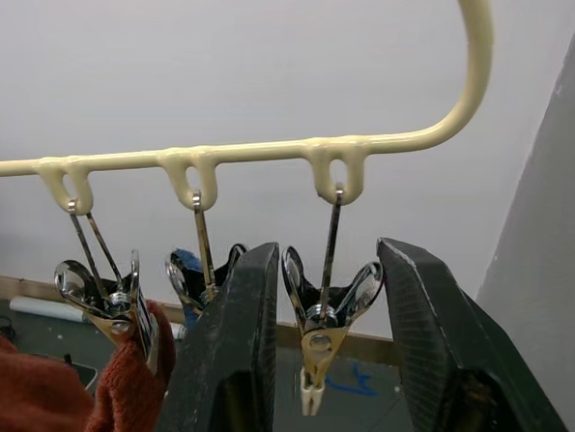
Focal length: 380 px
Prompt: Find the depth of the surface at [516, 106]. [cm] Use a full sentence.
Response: The camera is separated from the surface at [516, 106] by 69.0cm.

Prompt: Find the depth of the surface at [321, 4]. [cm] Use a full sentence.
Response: The camera is separated from the surface at [321, 4] by 67.0cm.

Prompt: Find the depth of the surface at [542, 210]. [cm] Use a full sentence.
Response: The camera is separated from the surface at [542, 210] by 66.6cm.

